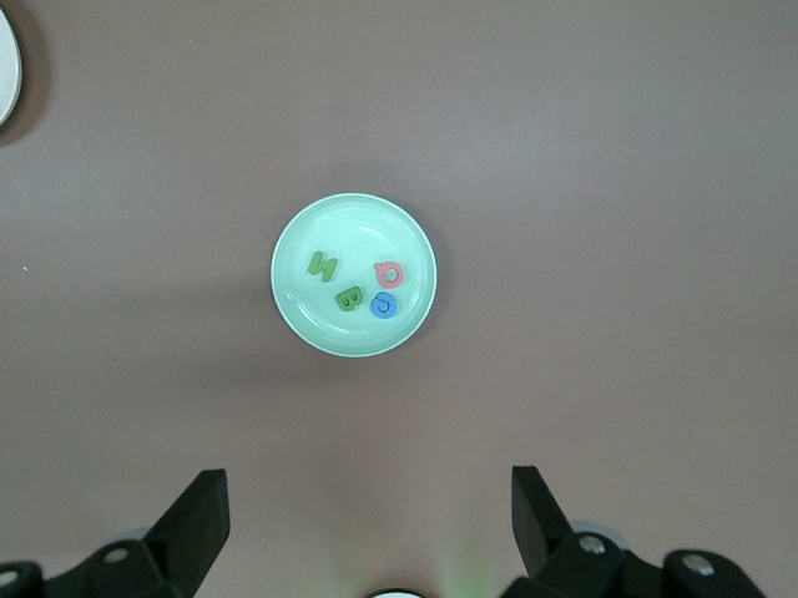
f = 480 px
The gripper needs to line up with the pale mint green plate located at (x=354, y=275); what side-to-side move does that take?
left by 0.043 m
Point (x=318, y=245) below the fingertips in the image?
no
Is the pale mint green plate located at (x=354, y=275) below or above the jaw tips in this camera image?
above
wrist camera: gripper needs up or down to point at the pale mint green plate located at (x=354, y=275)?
up
